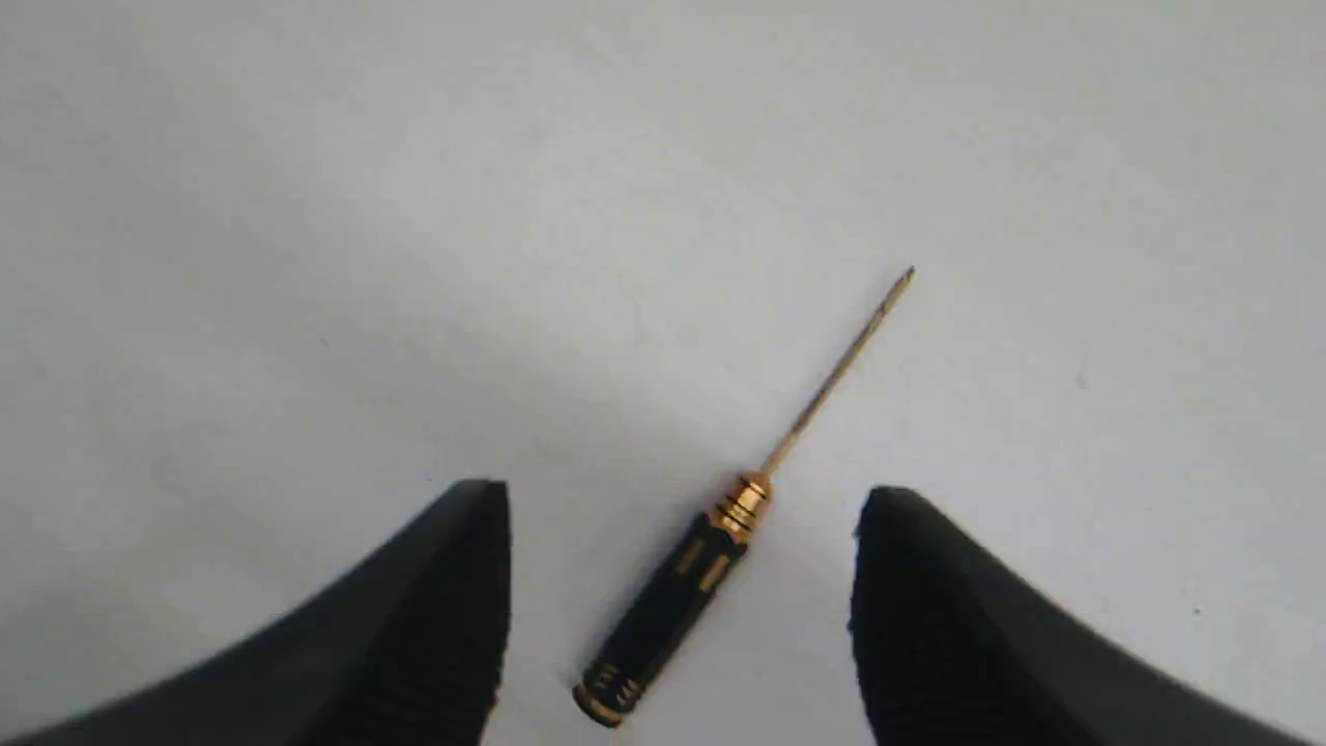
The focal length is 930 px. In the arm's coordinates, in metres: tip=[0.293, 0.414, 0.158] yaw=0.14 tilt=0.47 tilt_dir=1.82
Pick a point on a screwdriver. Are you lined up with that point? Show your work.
Screwdriver: pixel (716, 549)
Where the gripper would land: (700, 480)
Error right in the picture ≈ 0.005 m
Error up in the picture ≈ -0.020 m
Picture right, in the arm's axes = (cos(yaw), sin(yaw)) = (cos(0.14), sin(0.14)) = (0.990, 0.140)
Picture up, in the arm's axes = (-sin(yaw), cos(yaw)) = (-0.140, 0.990)
Move = error right × picture right + error up × picture up = 0.005 × (0.990, 0.140) + (-0.020) × (-0.140, 0.990) = (0.008, -0.019) m
New position = tip + move = (0.293, 0.414) + (0.008, -0.019) = (0.301, 0.395) m
Length of the move = √(0.008² + (-0.019)²) = 0.021 m
Lined up (within 0.02 m)? 0.021 ≥ 0.02, so no
